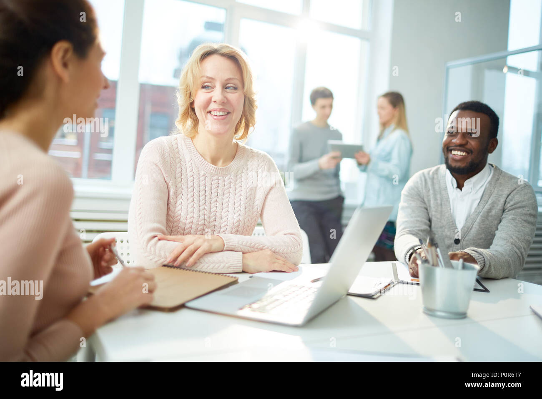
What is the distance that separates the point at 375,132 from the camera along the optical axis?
4207mm

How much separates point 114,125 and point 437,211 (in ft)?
7.83

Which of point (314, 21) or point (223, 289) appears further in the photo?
point (314, 21)

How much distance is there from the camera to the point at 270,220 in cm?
151

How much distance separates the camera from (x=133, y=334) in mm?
684

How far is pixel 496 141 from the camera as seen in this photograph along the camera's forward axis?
1854 mm

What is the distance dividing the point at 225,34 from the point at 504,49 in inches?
119

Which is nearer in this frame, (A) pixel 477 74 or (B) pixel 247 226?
(B) pixel 247 226

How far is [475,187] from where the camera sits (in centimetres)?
174

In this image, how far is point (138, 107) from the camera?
321 centimetres

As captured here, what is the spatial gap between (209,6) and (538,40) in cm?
310

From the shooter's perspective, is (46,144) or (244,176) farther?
(244,176)

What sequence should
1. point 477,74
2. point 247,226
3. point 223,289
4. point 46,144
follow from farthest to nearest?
point 477,74
point 247,226
point 223,289
point 46,144

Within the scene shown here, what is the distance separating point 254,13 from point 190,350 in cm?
340

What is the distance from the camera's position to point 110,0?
10.0 feet

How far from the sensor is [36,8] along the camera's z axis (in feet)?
2.16

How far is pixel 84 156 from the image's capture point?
10.3ft

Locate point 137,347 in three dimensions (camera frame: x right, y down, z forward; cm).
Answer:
(-19, 22, 64)

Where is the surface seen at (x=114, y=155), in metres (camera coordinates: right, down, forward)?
(-1.15, -0.32, 3.22)

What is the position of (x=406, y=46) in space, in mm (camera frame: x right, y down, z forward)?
(1254, -1420, 4059)

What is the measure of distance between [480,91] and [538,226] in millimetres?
1182

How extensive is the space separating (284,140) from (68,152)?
1.75 m

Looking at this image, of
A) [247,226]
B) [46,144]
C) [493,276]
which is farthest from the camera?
[247,226]
